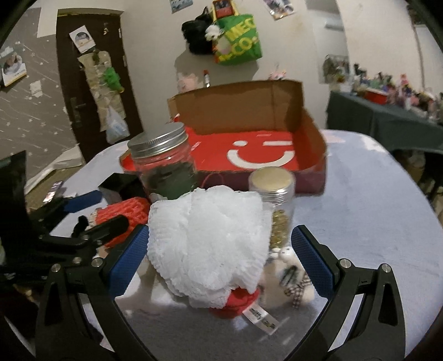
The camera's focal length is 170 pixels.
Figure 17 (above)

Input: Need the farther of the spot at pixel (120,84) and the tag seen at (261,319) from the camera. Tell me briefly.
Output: Looks like the spot at pixel (120,84).
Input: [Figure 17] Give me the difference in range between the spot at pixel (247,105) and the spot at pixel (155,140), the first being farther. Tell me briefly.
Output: It's 29.1 centimetres deeper.
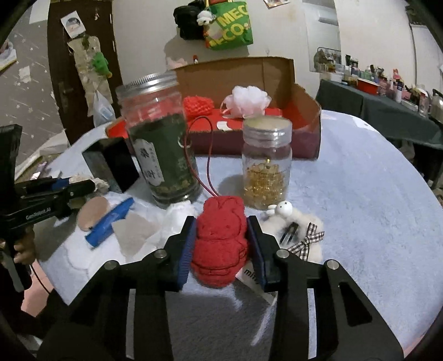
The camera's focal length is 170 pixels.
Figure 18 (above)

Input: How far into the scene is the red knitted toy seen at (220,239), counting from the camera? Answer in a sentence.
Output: The camera is 10.3 centimetres from the red knitted toy seen at (220,239).
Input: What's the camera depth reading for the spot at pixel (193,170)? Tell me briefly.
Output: The depth is 16.5 centimetres.
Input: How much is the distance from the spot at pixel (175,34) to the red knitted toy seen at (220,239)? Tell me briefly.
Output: Roughly 159.0 centimetres.
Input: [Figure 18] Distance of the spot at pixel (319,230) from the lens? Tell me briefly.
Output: Roughly 11.3 centimetres from the viewpoint.
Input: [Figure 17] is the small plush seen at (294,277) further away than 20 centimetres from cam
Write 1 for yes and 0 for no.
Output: 0
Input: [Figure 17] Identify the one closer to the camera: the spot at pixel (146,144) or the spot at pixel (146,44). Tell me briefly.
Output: The nearer one is the spot at pixel (146,144).
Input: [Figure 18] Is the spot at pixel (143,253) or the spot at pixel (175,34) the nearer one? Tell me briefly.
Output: the spot at pixel (143,253)
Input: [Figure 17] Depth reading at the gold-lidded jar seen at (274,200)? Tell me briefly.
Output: About 12.9 centimetres from the camera.
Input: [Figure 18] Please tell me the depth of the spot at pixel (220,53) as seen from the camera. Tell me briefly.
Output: It's 109.6 centimetres away.
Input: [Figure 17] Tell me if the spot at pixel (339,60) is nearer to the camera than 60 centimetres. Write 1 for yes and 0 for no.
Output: 0
